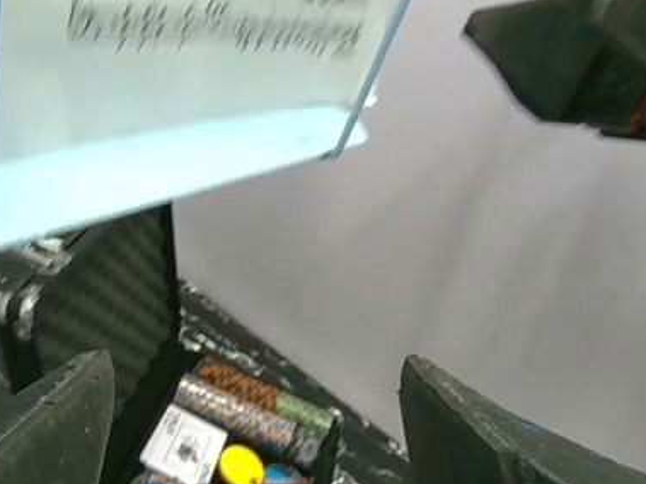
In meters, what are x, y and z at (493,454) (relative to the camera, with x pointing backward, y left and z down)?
(-0.091, -0.023, 0.029)

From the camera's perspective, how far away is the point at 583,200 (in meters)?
0.712

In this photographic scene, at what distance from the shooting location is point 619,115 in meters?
0.336

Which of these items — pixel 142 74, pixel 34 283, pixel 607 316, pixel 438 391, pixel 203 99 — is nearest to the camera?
pixel 438 391

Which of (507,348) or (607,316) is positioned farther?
(507,348)

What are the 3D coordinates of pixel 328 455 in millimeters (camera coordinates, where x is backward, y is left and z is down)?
(-719, -5, 234)

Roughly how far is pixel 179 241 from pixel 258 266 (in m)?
0.139

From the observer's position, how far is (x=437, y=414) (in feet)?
0.388

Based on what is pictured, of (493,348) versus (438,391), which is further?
(493,348)

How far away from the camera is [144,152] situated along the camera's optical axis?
17.2 centimetres

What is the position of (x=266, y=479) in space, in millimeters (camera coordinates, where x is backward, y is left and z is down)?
(-663, 57, 242)

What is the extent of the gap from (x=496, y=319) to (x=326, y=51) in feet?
1.855

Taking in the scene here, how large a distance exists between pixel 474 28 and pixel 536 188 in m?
0.443

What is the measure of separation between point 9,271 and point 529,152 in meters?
0.620

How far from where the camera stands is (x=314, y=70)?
0.275 m

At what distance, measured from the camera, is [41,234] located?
124mm

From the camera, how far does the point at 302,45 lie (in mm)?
256

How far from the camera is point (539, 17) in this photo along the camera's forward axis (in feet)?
1.099

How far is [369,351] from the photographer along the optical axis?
0.865 metres

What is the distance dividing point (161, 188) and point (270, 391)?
617 mm

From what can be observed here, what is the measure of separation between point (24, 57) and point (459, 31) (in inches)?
26.06

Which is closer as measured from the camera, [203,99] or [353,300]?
[203,99]

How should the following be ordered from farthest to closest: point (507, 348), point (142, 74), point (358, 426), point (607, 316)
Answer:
point (358, 426), point (507, 348), point (607, 316), point (142, 74)
